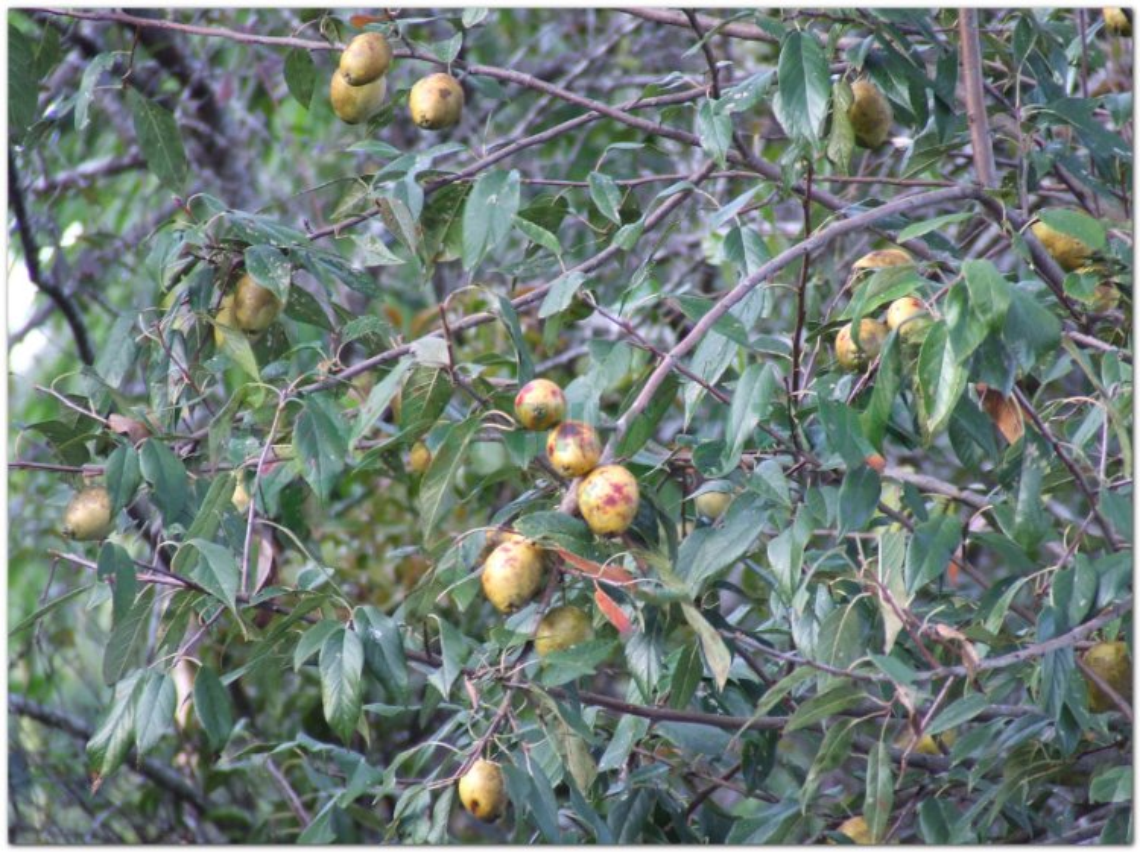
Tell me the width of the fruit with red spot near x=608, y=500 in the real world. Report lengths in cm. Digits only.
3.3
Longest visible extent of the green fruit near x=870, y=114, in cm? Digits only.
4.1
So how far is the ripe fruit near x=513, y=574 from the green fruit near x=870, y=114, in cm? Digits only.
41.1
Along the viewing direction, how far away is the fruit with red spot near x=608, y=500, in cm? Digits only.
95.7
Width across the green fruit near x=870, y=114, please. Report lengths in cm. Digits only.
2.7
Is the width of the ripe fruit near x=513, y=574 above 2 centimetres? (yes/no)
yes
